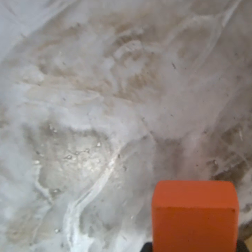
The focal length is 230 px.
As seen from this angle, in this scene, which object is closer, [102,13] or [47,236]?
[102,13]

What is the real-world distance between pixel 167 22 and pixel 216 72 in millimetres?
25

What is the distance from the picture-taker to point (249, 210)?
0.099 metres

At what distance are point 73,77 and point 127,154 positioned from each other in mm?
35

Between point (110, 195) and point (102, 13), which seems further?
point (110, 195)

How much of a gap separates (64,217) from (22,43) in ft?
0.230

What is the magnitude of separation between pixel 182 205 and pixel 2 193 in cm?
8.1

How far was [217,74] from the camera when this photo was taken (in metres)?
0.085

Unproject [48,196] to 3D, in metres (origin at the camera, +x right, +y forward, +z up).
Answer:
(-0.031, 0.116, -0.028)

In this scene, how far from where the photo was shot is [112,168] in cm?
10.6

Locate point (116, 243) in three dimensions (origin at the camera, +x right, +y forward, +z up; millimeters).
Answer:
(-3, 117, -51)

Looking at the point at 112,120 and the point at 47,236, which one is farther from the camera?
the point at 47,236

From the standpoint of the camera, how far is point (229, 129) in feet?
0.295

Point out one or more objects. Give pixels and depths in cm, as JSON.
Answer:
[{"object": "orange oblong block", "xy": [194, 223], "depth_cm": 7.7}]

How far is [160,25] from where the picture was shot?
3.36 inches

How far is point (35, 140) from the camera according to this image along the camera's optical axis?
0.110 m

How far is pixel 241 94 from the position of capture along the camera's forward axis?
0.085 meters

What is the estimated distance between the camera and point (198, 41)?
0.084 meters
